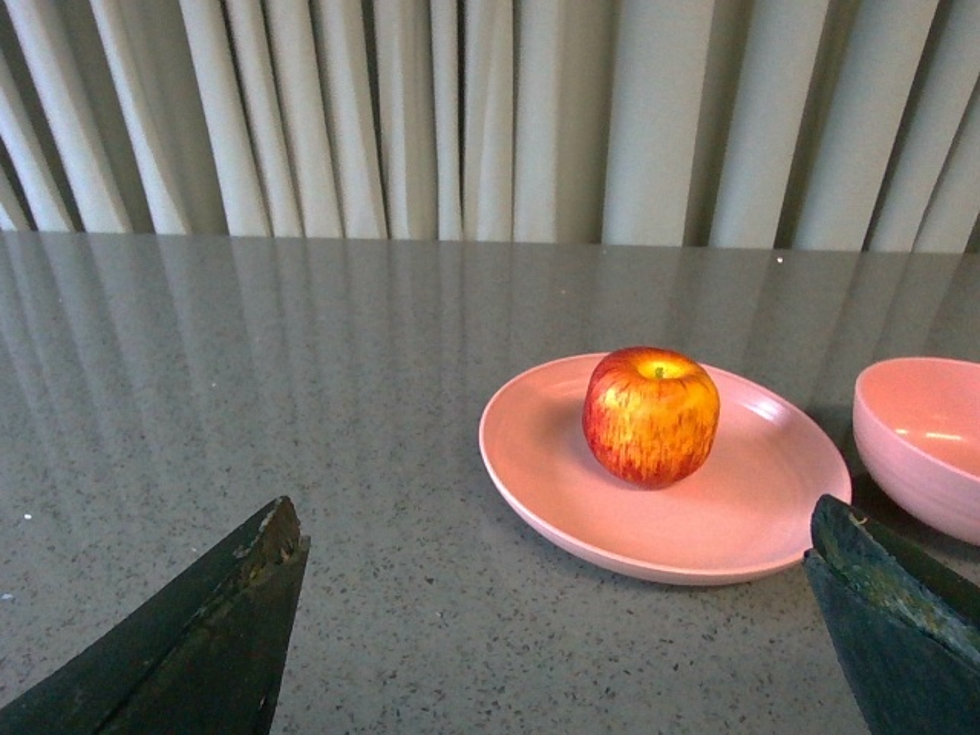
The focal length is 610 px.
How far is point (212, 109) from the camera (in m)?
0.656
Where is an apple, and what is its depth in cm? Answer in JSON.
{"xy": [648, 415], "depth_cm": 30.1}
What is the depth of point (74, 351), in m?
0.474
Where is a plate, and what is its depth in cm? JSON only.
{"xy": [720, 527], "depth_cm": 30.9}
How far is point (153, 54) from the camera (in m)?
0.648
